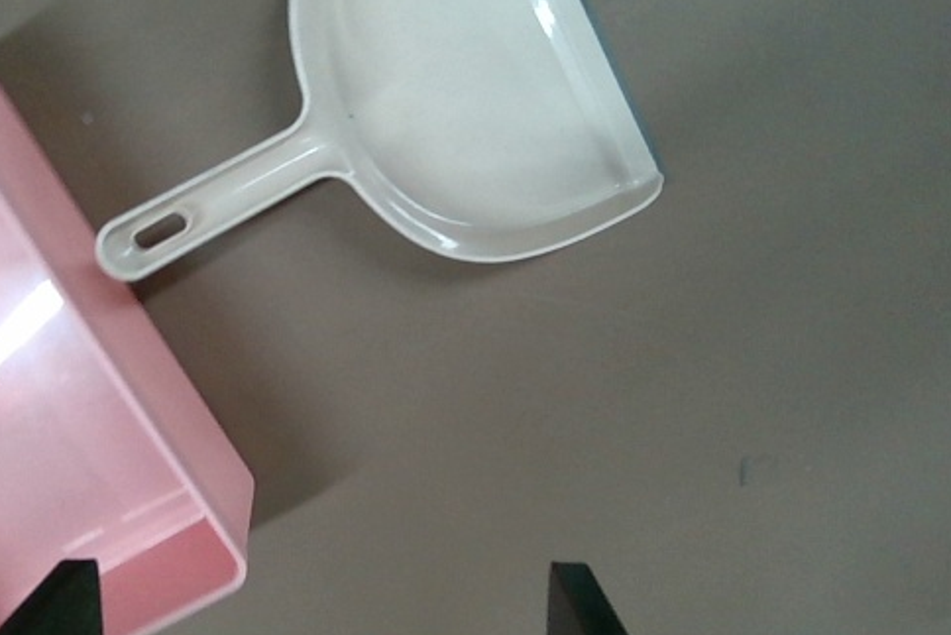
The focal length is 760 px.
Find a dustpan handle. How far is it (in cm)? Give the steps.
Location: (211, 203)
Edges: (101, 262), (325, 143)
Apparent size = sqrt((325 - 101)^2 + (262 - 143)^2) = 254 px
Real size: about 14.3 cm
Distance = focal length * real size / apparent size = 760 * 14.3 / 254 = 42.8 cm
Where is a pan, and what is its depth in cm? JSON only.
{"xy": [468, 105], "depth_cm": 44.6}
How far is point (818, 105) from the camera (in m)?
0.448
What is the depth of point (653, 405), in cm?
48.7
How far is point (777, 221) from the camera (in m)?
0.462
